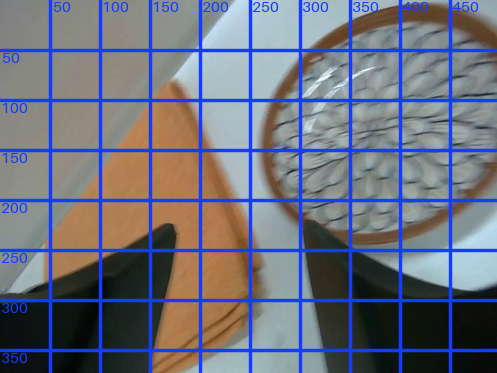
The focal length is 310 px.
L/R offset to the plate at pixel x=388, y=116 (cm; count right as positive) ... 13.0
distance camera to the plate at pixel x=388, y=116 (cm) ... 27.3
